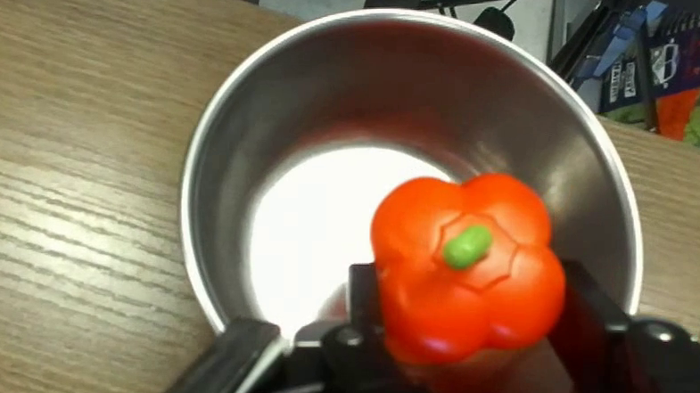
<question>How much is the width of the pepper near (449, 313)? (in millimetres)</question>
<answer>Maybe 43 millimetres.</answer>
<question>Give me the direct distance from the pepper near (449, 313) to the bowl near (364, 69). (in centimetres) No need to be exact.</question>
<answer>Approximately 9 centimetres.</answer>
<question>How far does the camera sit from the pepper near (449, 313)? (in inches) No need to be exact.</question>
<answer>About 6 inches from the camera.</answer>
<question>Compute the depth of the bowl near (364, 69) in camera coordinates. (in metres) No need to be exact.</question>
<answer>0.20 metres from the camera.</answer>
